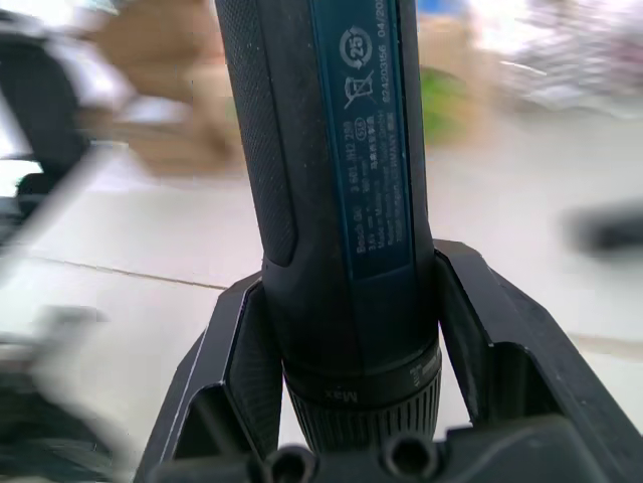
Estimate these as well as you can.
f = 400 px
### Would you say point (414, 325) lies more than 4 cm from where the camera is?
yes

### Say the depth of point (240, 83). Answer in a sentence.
The depth is 6.4 cm.

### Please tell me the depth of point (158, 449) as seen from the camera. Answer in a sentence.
It's about 5.5 cm away.

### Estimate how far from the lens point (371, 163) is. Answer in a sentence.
It's about 6.3 cm away.

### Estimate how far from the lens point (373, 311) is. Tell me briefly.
7.1 cm or so.

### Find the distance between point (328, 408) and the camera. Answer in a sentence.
It's 8.1 cm away.

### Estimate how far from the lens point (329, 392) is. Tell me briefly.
Depth: 7.9 cm.

